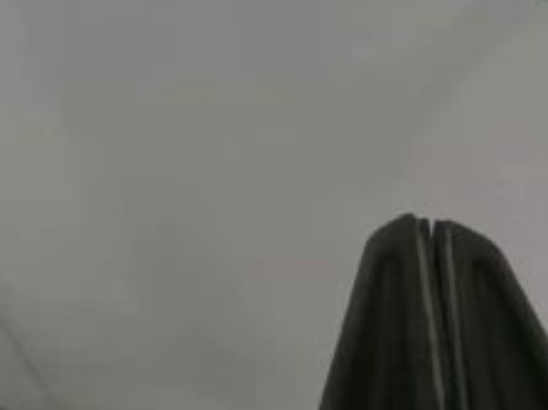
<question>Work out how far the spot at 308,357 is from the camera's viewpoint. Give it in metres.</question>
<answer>Depth: 0.496 metres.</answer>
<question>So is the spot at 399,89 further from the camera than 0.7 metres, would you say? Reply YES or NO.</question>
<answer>NO.</answer>
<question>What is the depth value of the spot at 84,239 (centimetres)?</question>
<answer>Looks like 47.5 centimetres.</answer>
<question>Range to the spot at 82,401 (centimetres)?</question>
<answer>Somewhere near 67.0 centimetres.</answer>
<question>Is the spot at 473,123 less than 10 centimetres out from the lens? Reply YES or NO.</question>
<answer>NO.</answer>
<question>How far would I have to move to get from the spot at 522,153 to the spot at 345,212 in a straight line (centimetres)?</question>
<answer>They're about 9.4 centimetres apart.</answer>
